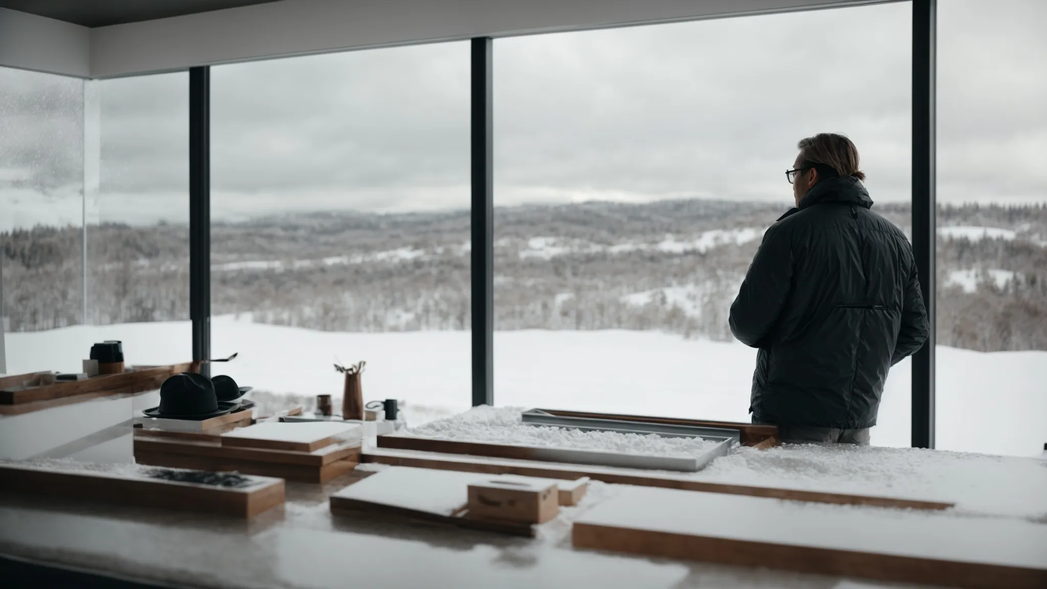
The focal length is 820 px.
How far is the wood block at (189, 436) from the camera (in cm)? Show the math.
Endpoints: (133, 434), (245, 426)
Real size ~ 27.0 cm
Size in pixels = sqrt((245 - 133)**2 + (434 - 426)**2) = 112 px
Distance from the camera = focal length * real size / size in pixels = 820 * 27.0 / 112 = 197.7 cm
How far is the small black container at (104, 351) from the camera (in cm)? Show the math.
Endpoints: (89, 353), (123, 353)
Real size ~ 10.6 cm
Size in pixels = 123 - 89 = 34 px
Distance from the camera = focal length * real size / size in pixels = 820 * 10.6 / 34 = 255.6 cm
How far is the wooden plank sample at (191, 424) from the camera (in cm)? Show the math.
Endpoints: (135, 423), (252, 414)
Real size ~ 29.2 cm
Size in pixels = sqrt((252 - 135)**2 + (423 - 414)**2) = 117 px
Distance from the camera = focal length * real size / size in pixels = 820 * 29.2 / 117 = 204.6 cm
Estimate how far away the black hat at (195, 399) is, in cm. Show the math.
Endpoints: (143, 412), (236, 405)
Real size ~ 23.5 cm
Size in pixels = sqrt((236 - 143)**2 + (412 - 405)**2) = 93 px
Distance from the camera = focal length * real size / size in pixels = 820 * 23.5 / 93 = 207.2 cm
